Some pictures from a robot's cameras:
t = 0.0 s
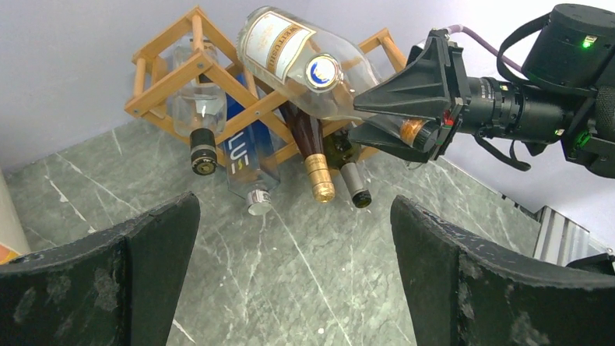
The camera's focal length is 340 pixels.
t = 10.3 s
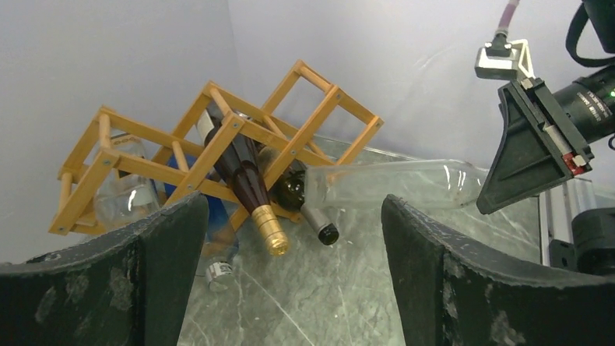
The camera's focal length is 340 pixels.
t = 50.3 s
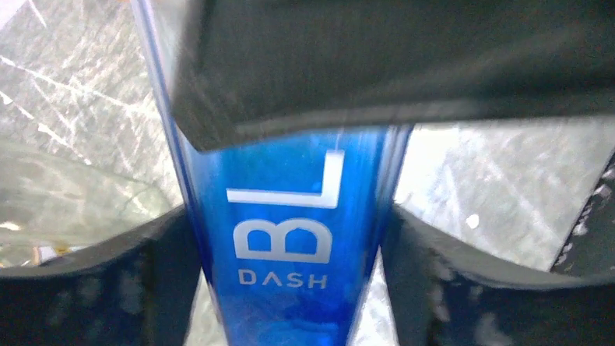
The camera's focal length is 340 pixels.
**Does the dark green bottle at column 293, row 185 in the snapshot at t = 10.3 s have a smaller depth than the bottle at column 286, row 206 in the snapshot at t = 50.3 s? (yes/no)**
no

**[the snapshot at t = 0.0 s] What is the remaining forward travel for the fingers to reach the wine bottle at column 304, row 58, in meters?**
0.212

